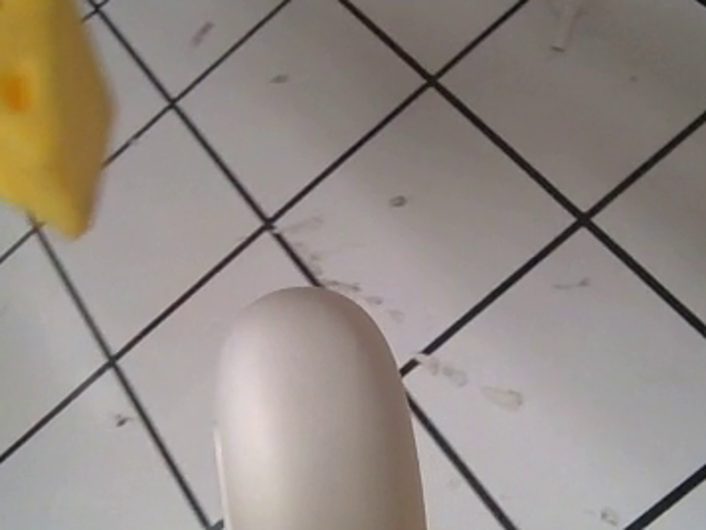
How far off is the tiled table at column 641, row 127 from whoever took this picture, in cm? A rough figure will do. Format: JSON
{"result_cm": 32}

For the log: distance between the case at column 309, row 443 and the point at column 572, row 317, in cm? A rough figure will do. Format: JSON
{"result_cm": 24}

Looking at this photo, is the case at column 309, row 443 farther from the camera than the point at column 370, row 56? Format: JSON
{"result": false}

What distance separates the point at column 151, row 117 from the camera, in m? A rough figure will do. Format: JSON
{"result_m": 0.42}

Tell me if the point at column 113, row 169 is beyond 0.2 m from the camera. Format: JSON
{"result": true}

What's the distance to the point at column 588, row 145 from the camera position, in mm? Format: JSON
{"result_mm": 329}

